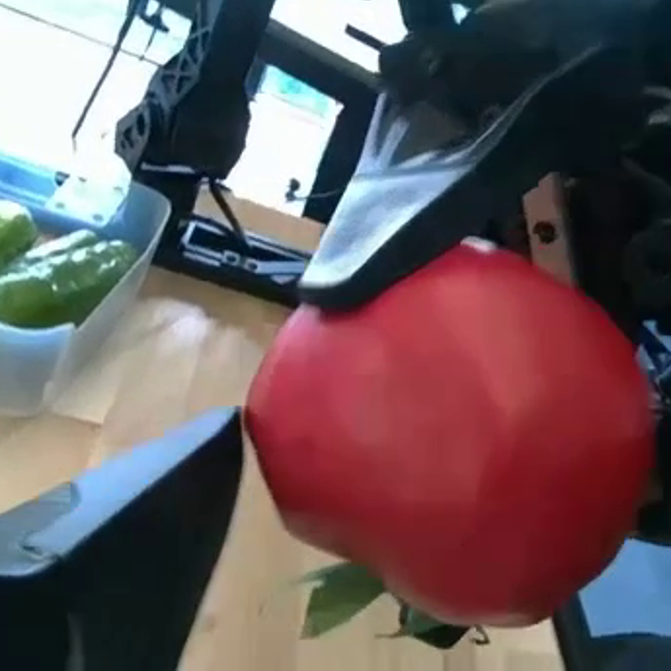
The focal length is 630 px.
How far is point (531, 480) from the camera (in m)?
0.089
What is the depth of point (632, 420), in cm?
9.7
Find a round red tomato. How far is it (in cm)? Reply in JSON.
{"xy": [449, 404], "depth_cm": 9.0}
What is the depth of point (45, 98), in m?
2.169
